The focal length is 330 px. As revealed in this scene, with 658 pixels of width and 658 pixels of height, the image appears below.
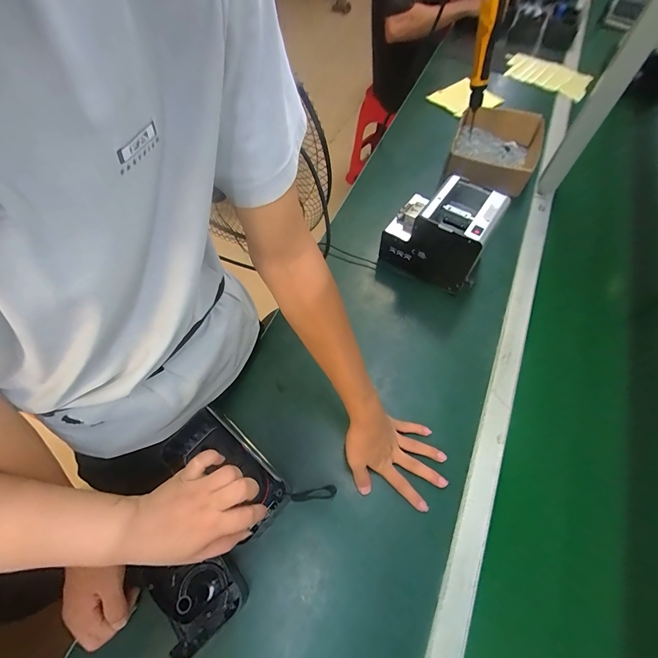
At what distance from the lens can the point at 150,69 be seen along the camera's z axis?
7.50 inches

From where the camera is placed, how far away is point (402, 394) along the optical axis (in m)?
0.55

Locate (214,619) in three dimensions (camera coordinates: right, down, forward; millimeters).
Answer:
(-143, 364, 416)

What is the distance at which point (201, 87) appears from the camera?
207 mm

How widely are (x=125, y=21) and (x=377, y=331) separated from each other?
1.649 feet

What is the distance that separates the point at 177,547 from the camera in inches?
13.65

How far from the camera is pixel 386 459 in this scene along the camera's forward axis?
0.48m

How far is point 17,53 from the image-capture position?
0.489 feet

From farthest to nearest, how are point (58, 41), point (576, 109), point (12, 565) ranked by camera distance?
point (576, 109)
point (12, 565)
point (58, 41)

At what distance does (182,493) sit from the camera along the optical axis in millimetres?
365

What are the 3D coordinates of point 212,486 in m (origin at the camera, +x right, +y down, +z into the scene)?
(-0.127, 0.172, 0.365)

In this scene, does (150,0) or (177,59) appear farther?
(177,59)

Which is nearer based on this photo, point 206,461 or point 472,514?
point 206,461

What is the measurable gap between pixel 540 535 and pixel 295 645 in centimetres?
119.3

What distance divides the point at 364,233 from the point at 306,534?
0.70 m

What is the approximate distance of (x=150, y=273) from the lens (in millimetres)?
290

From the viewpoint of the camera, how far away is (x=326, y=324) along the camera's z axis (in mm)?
386

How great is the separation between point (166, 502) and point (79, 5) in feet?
1.31

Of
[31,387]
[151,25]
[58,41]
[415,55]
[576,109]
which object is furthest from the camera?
[415,55]

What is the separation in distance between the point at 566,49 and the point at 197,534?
5.682 ft

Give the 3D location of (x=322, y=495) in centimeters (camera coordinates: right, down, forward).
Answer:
(-1.0, 24.1, 48.2)

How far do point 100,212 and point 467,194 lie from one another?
55.9cm

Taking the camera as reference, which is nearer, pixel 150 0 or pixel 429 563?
pixel 150 0
